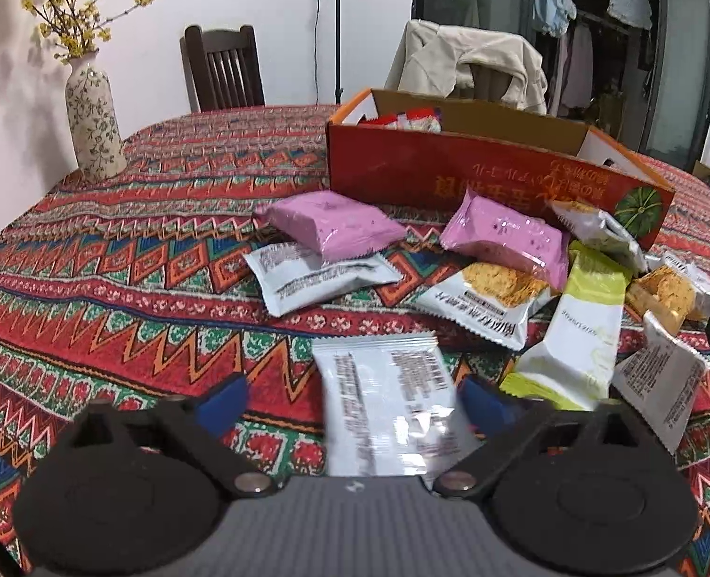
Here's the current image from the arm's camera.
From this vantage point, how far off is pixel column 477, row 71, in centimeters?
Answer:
100.1
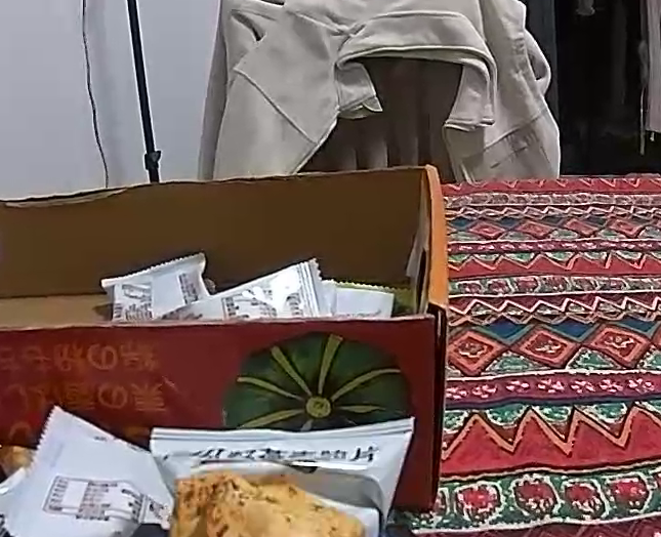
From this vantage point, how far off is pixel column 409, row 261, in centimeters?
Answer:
44.9
